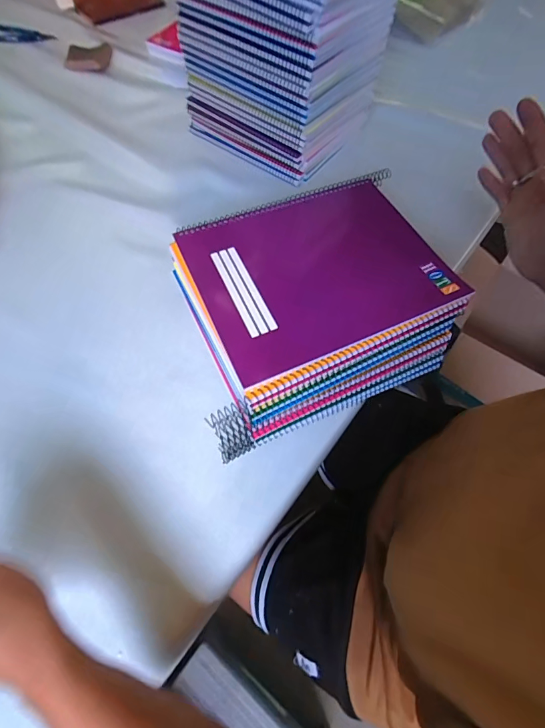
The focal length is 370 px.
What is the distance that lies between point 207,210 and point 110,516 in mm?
445

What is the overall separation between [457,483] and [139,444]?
31.6 cm

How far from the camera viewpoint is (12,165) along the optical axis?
2.063ft

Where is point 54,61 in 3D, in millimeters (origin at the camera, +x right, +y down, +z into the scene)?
(-442, -615, 743)

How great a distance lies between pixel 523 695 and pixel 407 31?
1.19m

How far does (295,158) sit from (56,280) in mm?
397

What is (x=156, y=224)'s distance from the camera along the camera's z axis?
0.56 metres

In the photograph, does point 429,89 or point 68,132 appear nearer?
point 68,132

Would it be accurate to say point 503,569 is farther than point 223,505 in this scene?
No

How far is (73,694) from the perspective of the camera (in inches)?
9.40

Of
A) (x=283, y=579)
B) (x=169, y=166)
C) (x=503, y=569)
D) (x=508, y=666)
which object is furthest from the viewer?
(x=169, y=166)

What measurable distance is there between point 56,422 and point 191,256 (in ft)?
0.78

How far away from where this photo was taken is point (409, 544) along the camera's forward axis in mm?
312

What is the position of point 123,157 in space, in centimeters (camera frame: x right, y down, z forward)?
(-26.2, -36.2, 64.7)

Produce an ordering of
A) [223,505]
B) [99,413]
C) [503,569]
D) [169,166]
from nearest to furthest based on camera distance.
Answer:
[503,569], [223,505], [99,413], [169,166]

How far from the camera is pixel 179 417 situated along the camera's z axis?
42.9 cm

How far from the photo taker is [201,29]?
0.52 m

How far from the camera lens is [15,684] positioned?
0.787 ft

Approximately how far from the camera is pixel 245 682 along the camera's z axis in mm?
824

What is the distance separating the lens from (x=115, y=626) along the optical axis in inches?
13.28

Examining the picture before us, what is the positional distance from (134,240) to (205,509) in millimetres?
388

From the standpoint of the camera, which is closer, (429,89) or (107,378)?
(107,378)

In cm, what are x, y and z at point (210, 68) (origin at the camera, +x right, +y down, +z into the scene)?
(-9.5, -45.5, 55.6)
